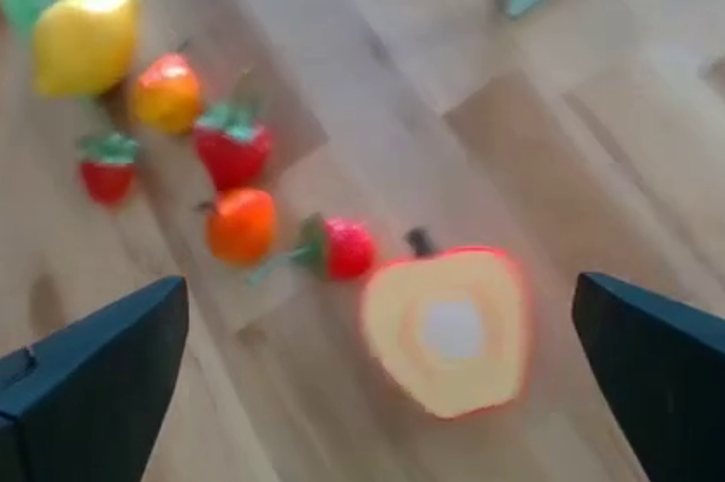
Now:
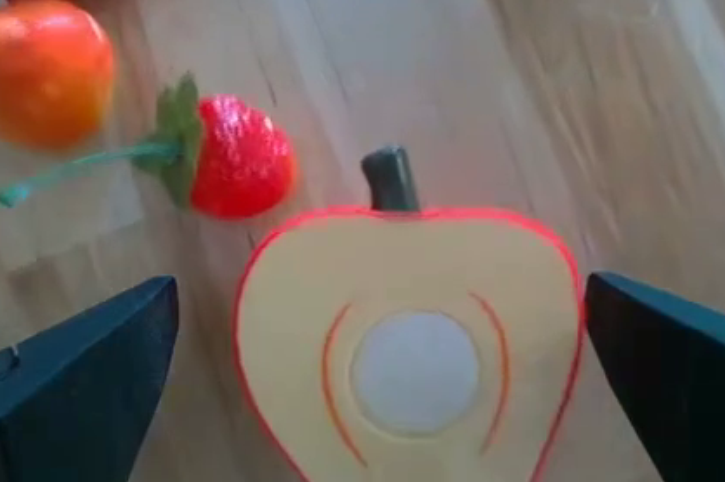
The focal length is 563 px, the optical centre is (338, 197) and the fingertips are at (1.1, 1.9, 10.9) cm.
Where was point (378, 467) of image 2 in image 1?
[441, 381]
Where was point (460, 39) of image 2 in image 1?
[447, 164]
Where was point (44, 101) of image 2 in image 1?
[247, 239]
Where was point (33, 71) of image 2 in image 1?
[242, 225]
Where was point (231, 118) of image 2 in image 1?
[340, 228]
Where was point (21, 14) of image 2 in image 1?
[233, 199]
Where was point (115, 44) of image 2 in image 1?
[274, 204]
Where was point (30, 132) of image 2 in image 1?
[241, 255]
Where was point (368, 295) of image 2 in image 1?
[419, 298]
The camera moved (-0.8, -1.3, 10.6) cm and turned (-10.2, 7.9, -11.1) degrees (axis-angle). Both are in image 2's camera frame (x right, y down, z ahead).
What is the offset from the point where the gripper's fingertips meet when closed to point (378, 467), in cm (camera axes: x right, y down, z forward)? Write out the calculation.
In image 1: (441, 381)
Lens distortion: small
Corrected for the turn = (441, 381) rotated by (10.2, -7.9, 11.1) degrees = (334, 282)
Disparity in y = 282 - 467 = -185 px
Pixels from centre = 282 - 197 = 85 px
Depth = (focal length · move down - pixels from centre · move ahead) / disparity = (563 · (-1.3) - 85 · 10.6) / (-185) = (-731.9 - 901) / (-185) = -1632.9 / (-185) = 8.8 cm
Right of the camera = (x - centre x) · depth / focal length = (378 - 338) · 8.8 / 563 = 0.6 cm
Down from the camera = (y - centre y) · depth / focal length = (467 - 197) · 8.8 / 563 = 4.2 cm
Offset = (right, down, depth) - fingertips = (0.6, 4.2, 8.8) - (1.1, 1.9, 10.9) = (-0.5, 2.3, -2.1) cm
Between the fingers? maybe
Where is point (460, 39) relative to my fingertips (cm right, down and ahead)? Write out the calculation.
In image 1: (447, 164)
Lens distortion: small
Corrected for the turn = (447, 164) rotated by (10.2, -7.9, 11.1) degrees = (384, 78)
Disparity in x = 384 - 460 = -76 px
Pixels from centre = 384 - 338 = 46 px
Depth = (focal length · move right - pixels from centre · move ahead) / disparity = (563 · (-0.8) - 46 · 10.6) / (-76) = (-450.4 - 487.6) / (-76) = -938 / (-76) = 12.3 cm
Right of the camera = (x - centre x) · depth / focal length = (460 - 338) · 12.3 / 563 = 2.7 cm
Down from the camera = (y - centre y) · depth / focal length = (39 - 197) · 12.3 / 563 = -3.5 cm
Offset = (right, down, depth) - fingertips = (2.7, -3.5, 12.3) - (1.1, 1.9, 10.9) = (1.6, -5.4, 1.4) cm
Between the fingers? no
